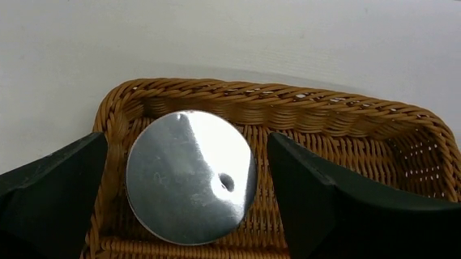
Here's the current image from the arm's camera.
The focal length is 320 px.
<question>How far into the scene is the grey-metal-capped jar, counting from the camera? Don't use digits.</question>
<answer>Fourteen centimetres</answer>
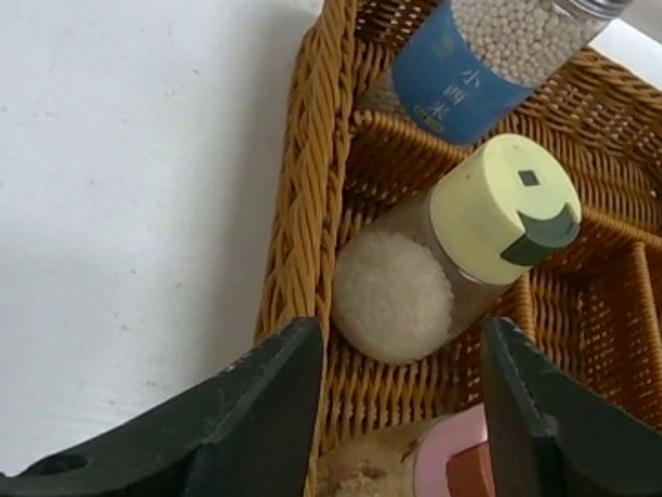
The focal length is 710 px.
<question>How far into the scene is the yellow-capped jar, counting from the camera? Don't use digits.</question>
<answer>Twenty-seven centimetres</answer>
